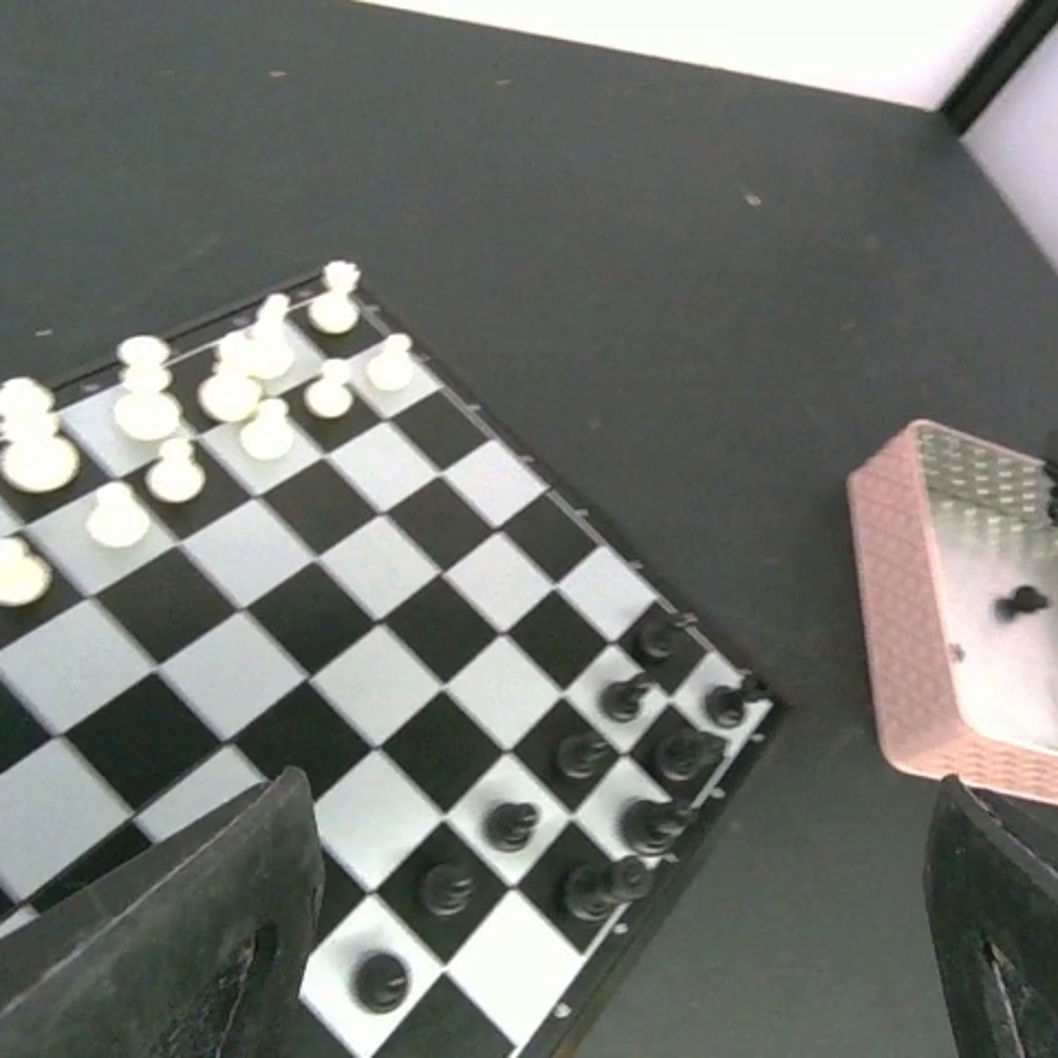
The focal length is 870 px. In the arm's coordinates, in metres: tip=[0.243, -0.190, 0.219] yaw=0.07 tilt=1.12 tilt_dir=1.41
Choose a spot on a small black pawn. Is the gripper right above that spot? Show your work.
Small black pawn: pixel (653, 825)
Going straight down, the gripper lands at: (342, 1016)
Gap right in the image ~ 0.091 m
Gap up in the image ~ 0.062 m
Image right, in the arm's axes = (cos(yaw), sin(yaw)) = (cos(0.07), sin(0.07)) = (0.998, 0.070)
Image up, in the arm's axes = (-sin(yaw), cos(yaw)) = (-0.070, 0.998)
Move = gap right * image right + gap up * image up = 0.091 * (0.998, 0.070) + 0.062 * (-0.070, 0.998) = (0.086, 0.068) m
Goal = tip + move = (0.243, -0.190) + (0.086, 0.068) = (0.329, -0.122) m
Length of the move = sqrt(0.086**2 + 0.068**2) = 0.110 m
Lined up (within 0.02 m)? 0.110 >= 0.02, so no
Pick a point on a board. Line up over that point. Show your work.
Board: pixel (389, 611)
Going straight down, the gripper lands at: (342, 1016)
Gap right in the image ~ -0.008 m, ignoring height (the point only appears right of the landing spot because of the viewpoint)
Gap up in the image ~ 0.127 m
Image right, in the arm's axes = (cos(yaw), sin(yaw)) = (cos(0.07), sin(0.07)) = (0.998, 0.070)
Image up, in the arm's axes = (-sin(yaw), cos(yaw)) = (-0.070, 0.998)
Move = gap right * image right + gap up * image up = -0.008 * (0.998, 0.070) + 0.127 * (-0.070, 0.998) = (-0.017, 0.126) m
Goal = tip + move = (0.243, -0.190) + (-0.017, 0.126) = (0.226, -0.064) m
Length of the move = sqrt((-0.017)**2 + 0.126**2) = 0.127 m
Lined up before the move (within 0.02 m)? 0.127 >= 0.02, so no
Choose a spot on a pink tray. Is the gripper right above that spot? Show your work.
Pink tray: pixel (986, 699)
Going straight down, the gripper lands at: (342, 1016)
Gap right in the image ~ 0.287 m
Gap up in the image ~ 0.155 m
Image right, in the arm's axes = (cos(yaw), sin(yaw)) = (cos(0.07), sin(0.07)) = (0.998, 0.070)
Image up, in the arm's axes = (-sin(yaw), cos(yaw)) = (-0.070, 0.998)
Move = gap right * image right + gap up * image up = 0.287 * (0.998, 0.070) + 0.155 * (-0.070, 0.998) = (0.276, 0.175) m
Goal = tip + move = (0.243, -0.190) + (0.276, 0.175) = (0.519, -0.015) m
Length of the move = sqrt(0.276**2 + 0.175**2) = 0.327 m
Lined up (within 0.02 m)? 0.327 >= 0.02, so no
